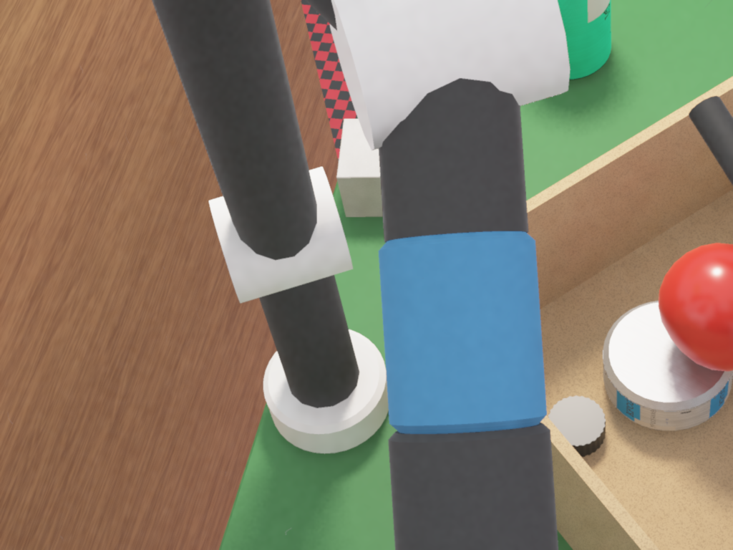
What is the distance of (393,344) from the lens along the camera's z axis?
1.739 ft

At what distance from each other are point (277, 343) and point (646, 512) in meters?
0.259

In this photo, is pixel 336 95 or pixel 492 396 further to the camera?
pixel 336 95

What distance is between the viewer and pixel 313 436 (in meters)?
1.054

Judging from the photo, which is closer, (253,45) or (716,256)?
(253,45)

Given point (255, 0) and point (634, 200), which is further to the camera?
point (634, 200)

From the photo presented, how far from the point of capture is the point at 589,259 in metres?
1.106

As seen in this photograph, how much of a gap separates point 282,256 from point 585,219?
0.253m

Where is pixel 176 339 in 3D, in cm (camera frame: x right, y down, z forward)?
(-19.2, 6.5, 160.6)

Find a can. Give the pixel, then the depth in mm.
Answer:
(658, 375), 1034 mm

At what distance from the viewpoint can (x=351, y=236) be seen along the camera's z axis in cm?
117.7

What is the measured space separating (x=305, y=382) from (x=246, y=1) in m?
0.412

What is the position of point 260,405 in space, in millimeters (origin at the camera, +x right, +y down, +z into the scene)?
(-127, 156, 1909)

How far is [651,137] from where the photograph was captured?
3.414 feet

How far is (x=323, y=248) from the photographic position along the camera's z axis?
910 mm

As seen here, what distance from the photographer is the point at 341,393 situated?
1.050 metres

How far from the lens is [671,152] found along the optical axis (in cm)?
106.8

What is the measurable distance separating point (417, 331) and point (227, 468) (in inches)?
52.15
